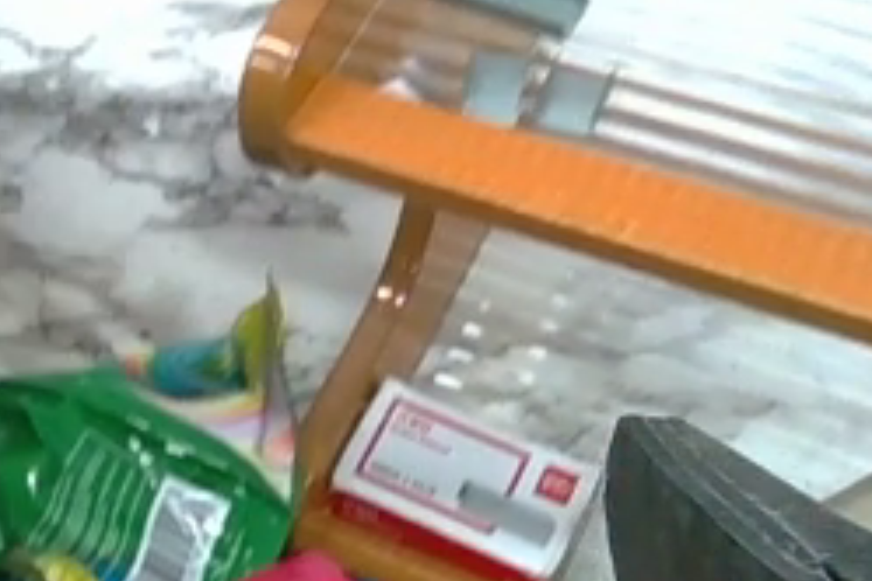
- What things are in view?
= Green packet, red-and-white box, orange-edged rack, colourful wrapper, dark gripper finger
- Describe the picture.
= A rack with orange edges stands on a marbled surface, with a shiny packet and a small box near its base and a dark gripper finger at the lower right.
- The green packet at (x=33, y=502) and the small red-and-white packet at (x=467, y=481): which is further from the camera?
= small red-and-white packet
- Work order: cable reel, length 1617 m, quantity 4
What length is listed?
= 1617 m
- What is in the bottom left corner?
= It is a shiny green packet with a white barcode label.
